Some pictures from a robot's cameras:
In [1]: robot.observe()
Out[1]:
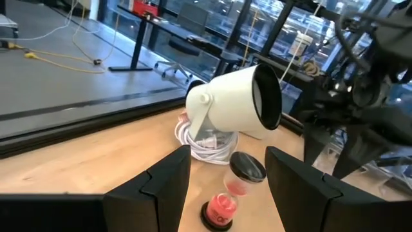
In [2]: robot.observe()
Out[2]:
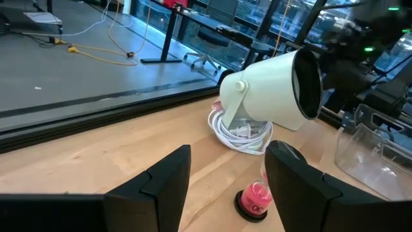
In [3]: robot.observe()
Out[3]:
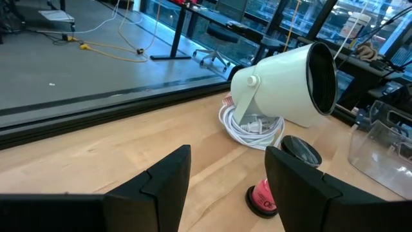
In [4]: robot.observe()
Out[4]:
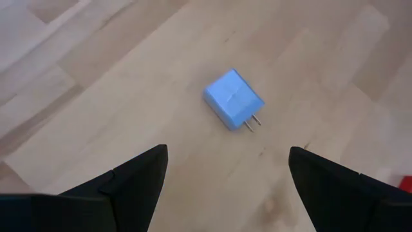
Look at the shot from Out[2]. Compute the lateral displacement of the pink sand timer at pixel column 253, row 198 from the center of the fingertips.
right: 4.6 cm
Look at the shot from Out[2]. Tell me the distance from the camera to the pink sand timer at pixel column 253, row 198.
26.0 cm
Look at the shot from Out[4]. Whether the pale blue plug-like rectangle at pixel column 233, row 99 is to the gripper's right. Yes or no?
yes
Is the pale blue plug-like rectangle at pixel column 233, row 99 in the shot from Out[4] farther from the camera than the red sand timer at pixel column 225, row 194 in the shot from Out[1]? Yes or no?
no
